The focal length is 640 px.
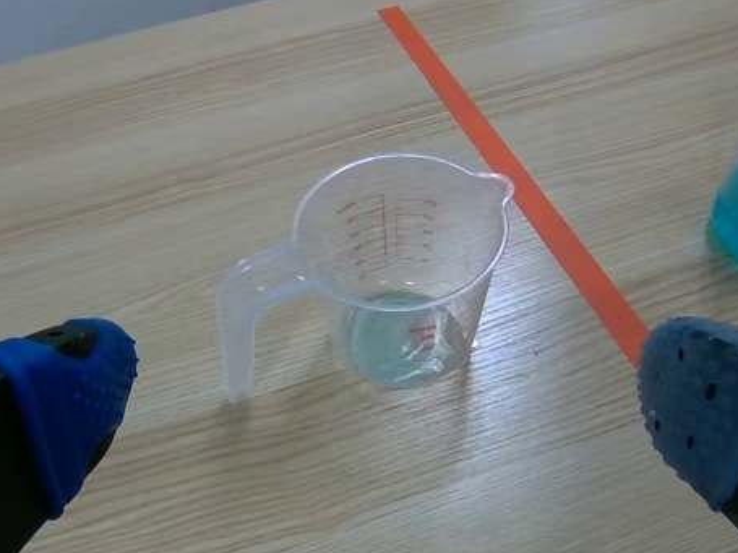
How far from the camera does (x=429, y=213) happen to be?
32.1 centimetres

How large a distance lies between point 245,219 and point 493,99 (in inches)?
8.03

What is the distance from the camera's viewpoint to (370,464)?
30.1 centimetres

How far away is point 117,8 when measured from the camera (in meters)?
0.992

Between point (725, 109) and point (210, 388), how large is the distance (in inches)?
15.53

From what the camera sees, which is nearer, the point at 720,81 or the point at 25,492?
the point at 25,492

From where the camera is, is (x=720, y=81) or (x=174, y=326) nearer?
(x=174, y=326)

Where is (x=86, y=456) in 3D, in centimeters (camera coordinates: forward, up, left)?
(9.6, -2.8, 4.4)

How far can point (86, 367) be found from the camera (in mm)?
94

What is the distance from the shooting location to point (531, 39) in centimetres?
52.3

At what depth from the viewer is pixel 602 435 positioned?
0.307 metres

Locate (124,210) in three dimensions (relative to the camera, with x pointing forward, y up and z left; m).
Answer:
(0.420, 0.044, 0.163)

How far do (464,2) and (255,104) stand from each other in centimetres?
21.3

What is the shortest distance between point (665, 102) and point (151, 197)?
0.364 m

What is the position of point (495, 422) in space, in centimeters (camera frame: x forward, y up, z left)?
(31.3, -7.2, -6.2)

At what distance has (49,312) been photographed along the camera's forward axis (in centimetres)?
36.8

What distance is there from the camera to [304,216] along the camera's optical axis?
0.290 m

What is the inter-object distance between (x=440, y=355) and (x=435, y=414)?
0.030 metres

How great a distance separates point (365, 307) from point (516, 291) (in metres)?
0.136

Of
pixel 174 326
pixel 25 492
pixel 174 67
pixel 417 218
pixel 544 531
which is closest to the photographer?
pixel 25 492

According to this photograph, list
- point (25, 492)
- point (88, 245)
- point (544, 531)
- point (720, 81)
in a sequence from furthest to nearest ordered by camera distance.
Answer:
point (720, 81), point (88, 245), point (544, 531), point (25, 492)

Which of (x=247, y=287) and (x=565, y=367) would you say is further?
(x=565, y=367)

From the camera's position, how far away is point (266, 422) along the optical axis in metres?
0.318
